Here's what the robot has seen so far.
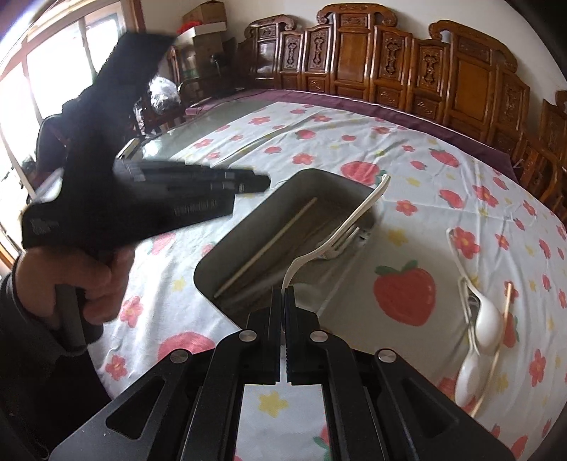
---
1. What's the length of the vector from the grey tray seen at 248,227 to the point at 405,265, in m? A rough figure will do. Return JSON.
{"value_m": 0.19}
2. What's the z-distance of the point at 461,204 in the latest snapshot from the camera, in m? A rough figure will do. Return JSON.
{"value_m": 0.28}
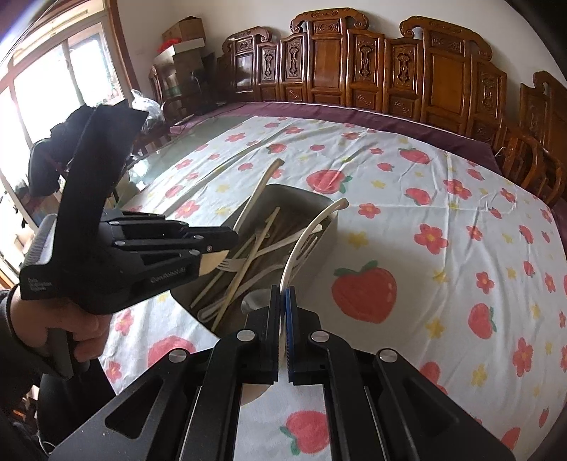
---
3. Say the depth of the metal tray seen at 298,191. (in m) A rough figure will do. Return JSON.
{"value_m": 0.30}
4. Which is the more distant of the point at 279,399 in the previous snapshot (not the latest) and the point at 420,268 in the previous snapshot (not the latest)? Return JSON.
{"value": "point at 420,268 in the previous snapshot (not the latest)"}
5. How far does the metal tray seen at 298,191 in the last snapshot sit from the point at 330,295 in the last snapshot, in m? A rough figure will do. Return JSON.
{"value_m": 0.14}
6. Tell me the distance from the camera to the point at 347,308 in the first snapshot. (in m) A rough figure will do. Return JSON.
{"value_m": 0.21}
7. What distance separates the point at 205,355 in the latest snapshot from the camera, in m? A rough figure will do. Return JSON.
{"value_m": 0.07}
